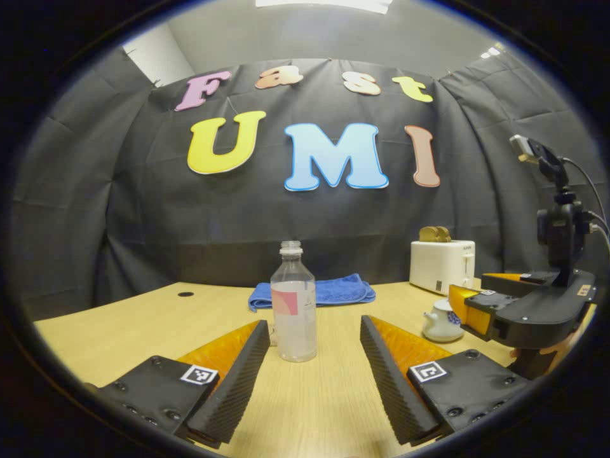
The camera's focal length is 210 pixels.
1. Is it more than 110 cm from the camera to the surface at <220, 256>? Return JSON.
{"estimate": false}
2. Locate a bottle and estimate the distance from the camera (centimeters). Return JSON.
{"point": [294, 304], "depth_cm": 25.1}
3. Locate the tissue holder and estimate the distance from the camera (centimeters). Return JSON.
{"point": null, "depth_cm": null}
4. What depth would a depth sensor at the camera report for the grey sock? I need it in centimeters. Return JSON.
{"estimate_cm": null}
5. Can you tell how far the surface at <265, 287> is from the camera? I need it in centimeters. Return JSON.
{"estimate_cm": 60.6}
